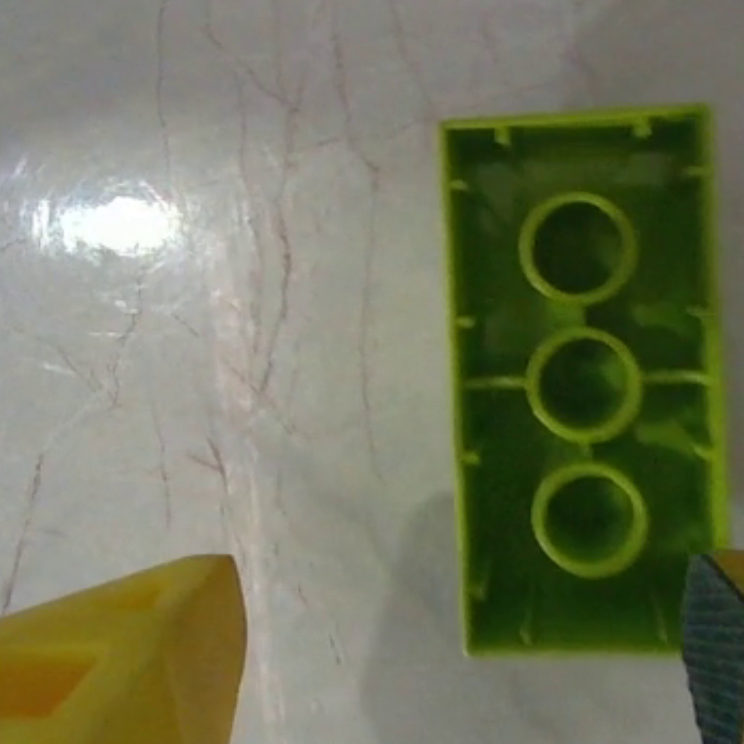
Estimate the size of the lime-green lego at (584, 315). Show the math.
Physical size ≈ 6.2 cm
Endpoints: (576, 115), (599, 650)
Size in pixels = √((599 − 576)² + (650 − 115)²) = 535 px
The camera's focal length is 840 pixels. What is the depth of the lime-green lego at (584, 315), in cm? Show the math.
Distance = focal length × physical size / size in pixels = 840 × 6.2 / 535 = 9.7 cm
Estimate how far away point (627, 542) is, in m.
0.098
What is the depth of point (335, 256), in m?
0.123
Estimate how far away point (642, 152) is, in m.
0.103
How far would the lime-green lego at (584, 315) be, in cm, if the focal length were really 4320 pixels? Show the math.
Distance = focal length × physical size / size in pixels = 4320 × 6.2 / 535 = 50.1 cm
